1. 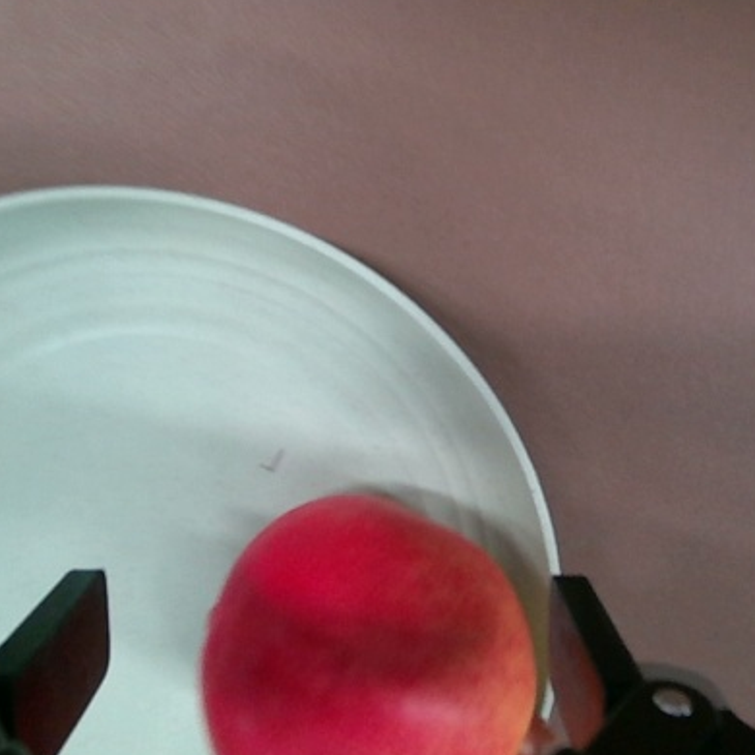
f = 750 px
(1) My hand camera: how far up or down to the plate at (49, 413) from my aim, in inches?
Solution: up: 1.1 inches
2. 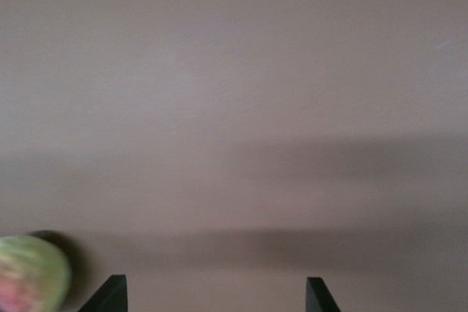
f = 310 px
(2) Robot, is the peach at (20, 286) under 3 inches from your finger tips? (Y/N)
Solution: N
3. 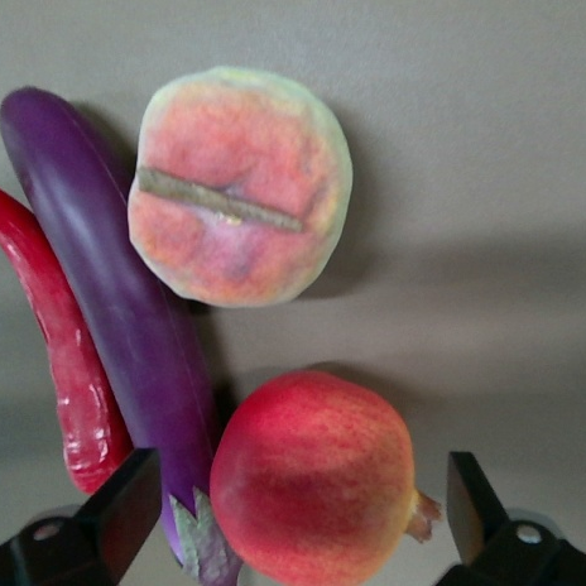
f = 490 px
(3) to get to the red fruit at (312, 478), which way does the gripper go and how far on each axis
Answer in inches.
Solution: right: 0.1 inches, down: 0.0 inches and back: 0.3 inches
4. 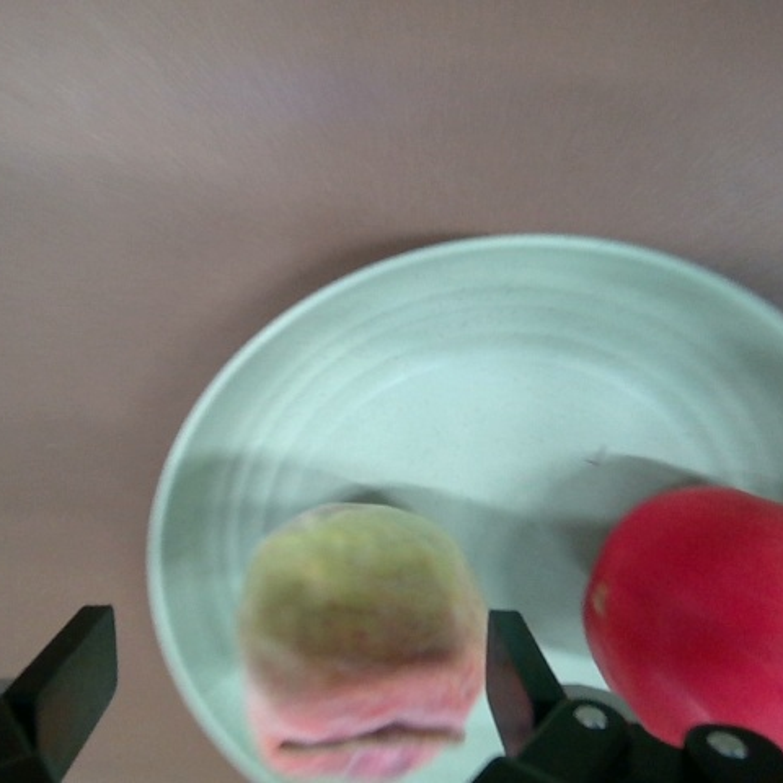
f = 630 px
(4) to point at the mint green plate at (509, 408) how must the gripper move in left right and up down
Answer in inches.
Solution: right: 2.5 inches and up: 2.0 inches
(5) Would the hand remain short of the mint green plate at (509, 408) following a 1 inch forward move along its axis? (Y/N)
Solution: Y
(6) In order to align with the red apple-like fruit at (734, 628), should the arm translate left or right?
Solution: right
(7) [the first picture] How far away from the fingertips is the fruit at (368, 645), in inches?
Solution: 0.6 inches
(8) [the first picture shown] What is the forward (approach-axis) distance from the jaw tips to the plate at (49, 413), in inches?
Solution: 1.9 inches
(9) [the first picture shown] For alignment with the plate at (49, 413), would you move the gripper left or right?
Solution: left
